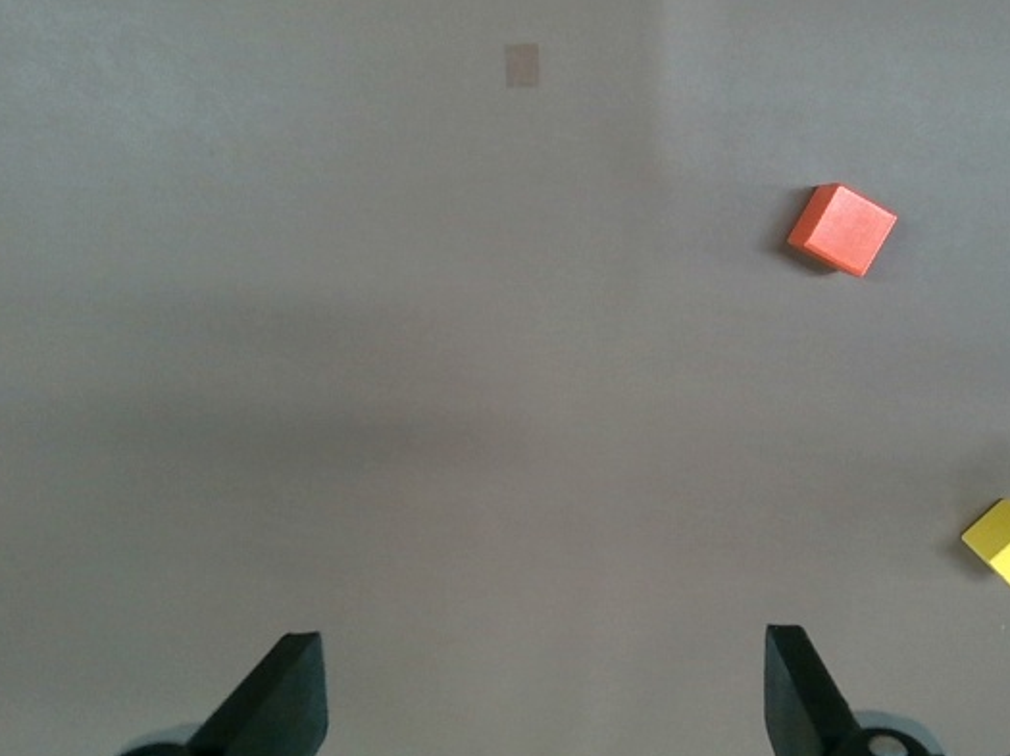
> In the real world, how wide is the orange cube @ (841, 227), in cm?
~6.3 cm
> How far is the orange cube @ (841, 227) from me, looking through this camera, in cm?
~51.5 cm
